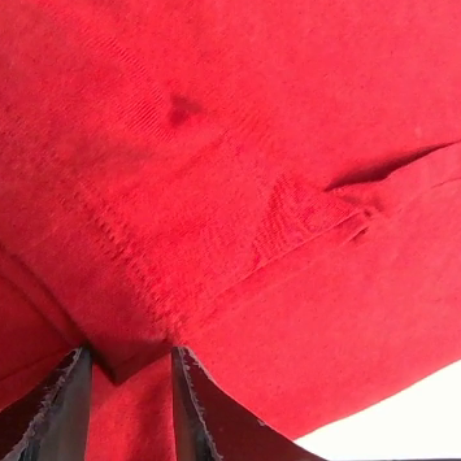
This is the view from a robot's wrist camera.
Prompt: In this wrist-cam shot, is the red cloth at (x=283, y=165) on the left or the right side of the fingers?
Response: Right

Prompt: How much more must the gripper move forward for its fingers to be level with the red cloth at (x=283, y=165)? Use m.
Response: 0.054 m

